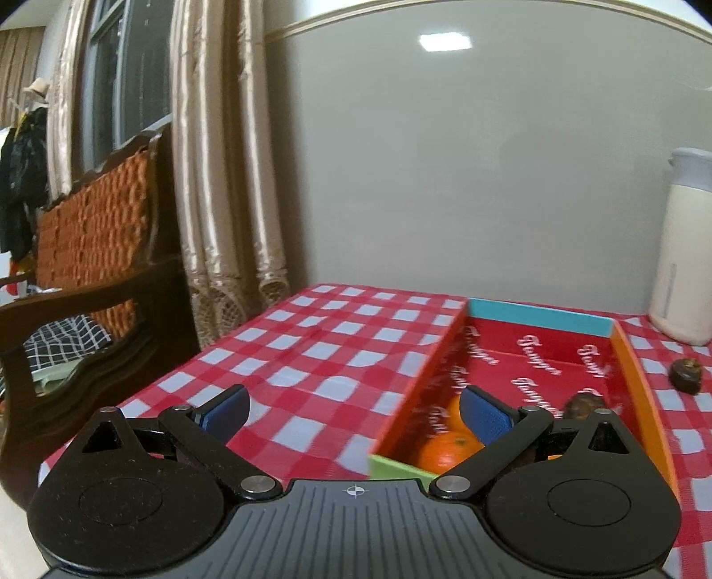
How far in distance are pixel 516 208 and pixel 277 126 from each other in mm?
485

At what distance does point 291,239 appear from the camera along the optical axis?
67.3 cm

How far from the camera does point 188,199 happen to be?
54.0 centimetres

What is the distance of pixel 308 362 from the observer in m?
0.344

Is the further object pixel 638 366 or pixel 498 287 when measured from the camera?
pixel 498 287

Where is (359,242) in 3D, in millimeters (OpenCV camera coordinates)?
(7, -121, 610)

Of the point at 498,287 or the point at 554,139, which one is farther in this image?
the point at 498,287

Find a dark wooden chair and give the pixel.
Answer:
(93, 249)

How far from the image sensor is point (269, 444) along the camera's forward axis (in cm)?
23.2

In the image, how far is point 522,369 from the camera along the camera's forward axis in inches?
11.79

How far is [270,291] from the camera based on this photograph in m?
0.632

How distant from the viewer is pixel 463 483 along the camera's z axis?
60 mm

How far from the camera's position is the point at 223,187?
21.17 inches

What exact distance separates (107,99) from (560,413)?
2.055 meters

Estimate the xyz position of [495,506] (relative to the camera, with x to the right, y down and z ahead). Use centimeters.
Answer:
(2.6, 3.8, 5.1)

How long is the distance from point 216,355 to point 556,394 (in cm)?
36.8

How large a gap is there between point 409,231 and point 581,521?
55.1 cm

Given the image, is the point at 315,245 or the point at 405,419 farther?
the point at 315,245
